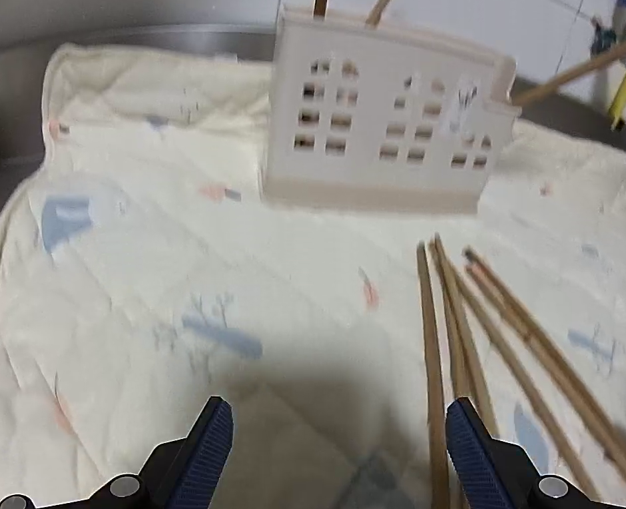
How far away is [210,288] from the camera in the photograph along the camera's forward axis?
9.26 inches

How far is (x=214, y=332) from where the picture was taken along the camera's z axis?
212 mm

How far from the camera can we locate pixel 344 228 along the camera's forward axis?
30.1cm

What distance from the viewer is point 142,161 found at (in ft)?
1.03

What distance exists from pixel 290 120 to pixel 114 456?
0.737 feet

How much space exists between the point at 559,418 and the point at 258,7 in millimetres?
403

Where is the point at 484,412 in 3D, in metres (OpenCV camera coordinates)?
(0.089, 0.081, 0.188)

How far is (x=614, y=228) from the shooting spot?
1.320 ft

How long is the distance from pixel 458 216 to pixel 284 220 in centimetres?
15.3

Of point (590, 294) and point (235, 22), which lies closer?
point (590, 294)

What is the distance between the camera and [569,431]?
187 millimetres

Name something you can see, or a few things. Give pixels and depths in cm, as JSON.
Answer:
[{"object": "holder", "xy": [382, 136], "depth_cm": 27.9}, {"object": "chopsticks", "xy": [435, 403], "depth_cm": 19.6}]

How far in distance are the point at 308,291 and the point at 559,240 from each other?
0.874 feet

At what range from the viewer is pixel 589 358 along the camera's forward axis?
234 mm

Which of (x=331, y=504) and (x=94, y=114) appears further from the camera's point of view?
(x=94, y=114)

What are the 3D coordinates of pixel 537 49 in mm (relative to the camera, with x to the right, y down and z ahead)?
(252, -247, 381)

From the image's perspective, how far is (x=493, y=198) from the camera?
38.2 centimetres
